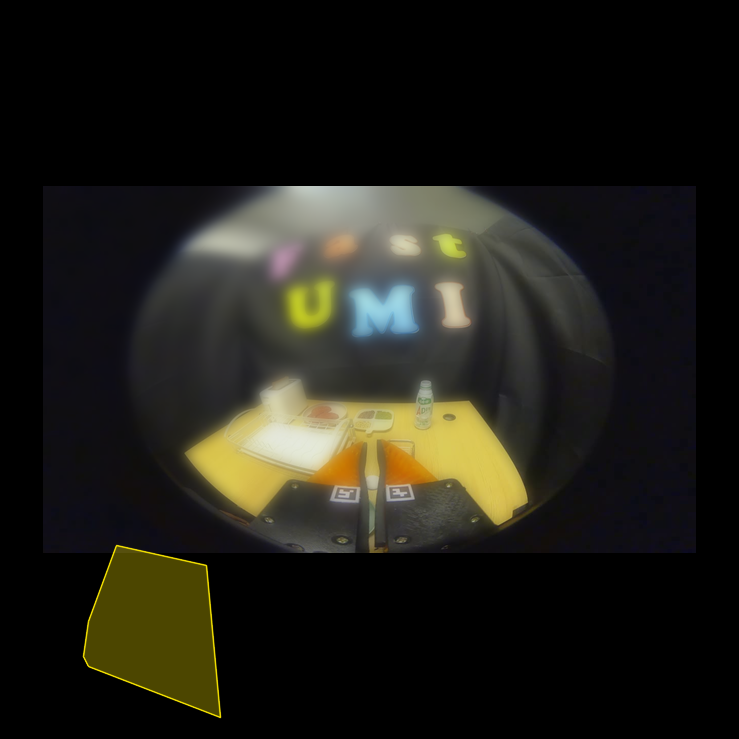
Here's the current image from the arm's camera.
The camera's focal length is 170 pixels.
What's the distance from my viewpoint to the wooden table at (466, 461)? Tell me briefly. Approximately 359 mm.
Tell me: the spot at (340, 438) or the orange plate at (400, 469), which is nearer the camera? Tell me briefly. The orange plate at (400, 469), by the look of it.
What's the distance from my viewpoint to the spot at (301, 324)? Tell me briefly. It's about 845 mm away.
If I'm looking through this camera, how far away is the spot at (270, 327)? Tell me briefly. Roughly 853 mm from the viewpoint.
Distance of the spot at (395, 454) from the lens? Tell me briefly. Somewhere near 112 mm.
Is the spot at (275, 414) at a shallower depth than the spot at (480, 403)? yes
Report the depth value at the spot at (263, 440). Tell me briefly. Depth: 481 mm.
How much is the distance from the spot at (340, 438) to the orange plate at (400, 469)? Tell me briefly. approx 367 mm
